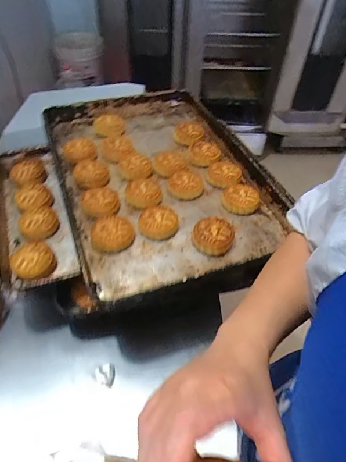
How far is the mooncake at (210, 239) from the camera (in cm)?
61.5
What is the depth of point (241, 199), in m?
0.670
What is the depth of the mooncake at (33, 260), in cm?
60.9
